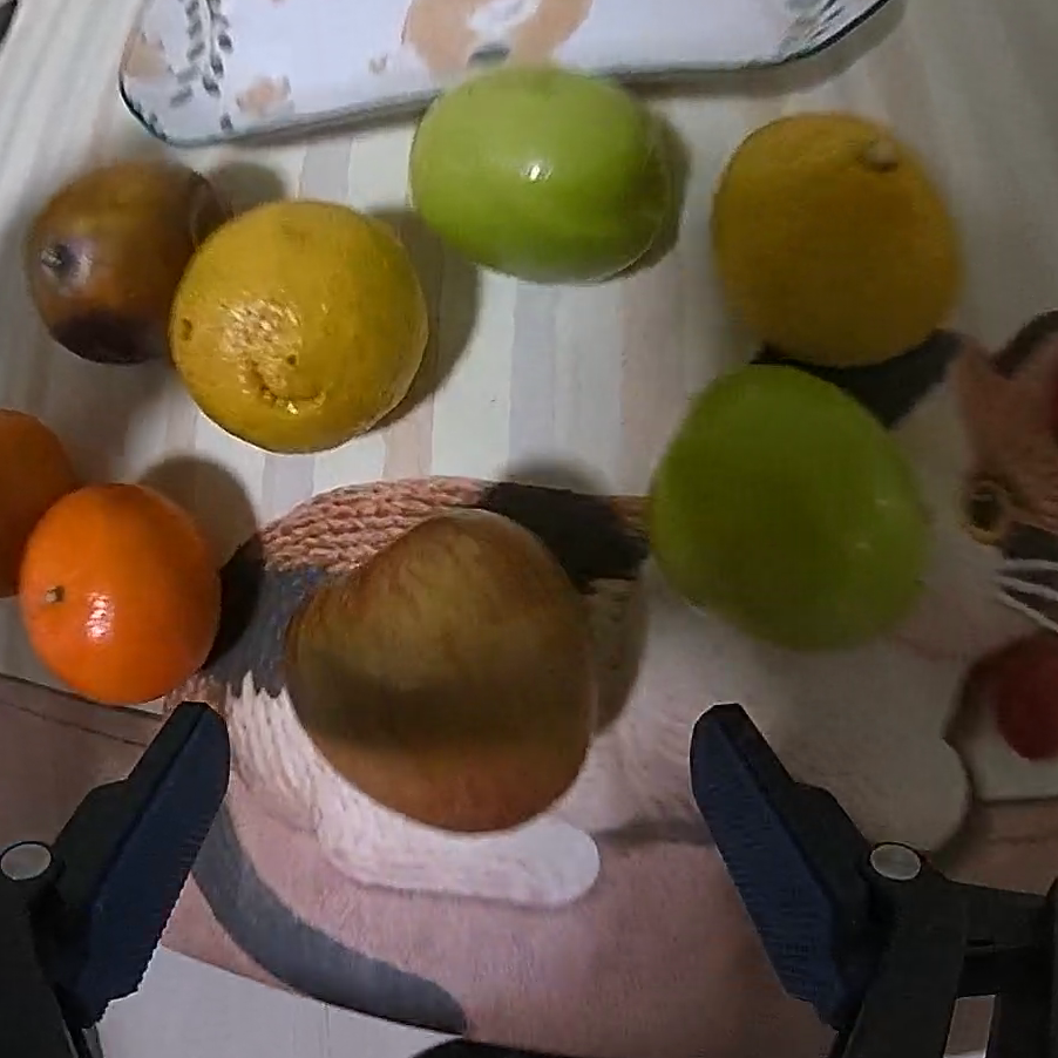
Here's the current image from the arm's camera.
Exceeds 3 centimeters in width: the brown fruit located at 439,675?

Yes.

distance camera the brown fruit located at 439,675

It's about 12.1 centimeters away.

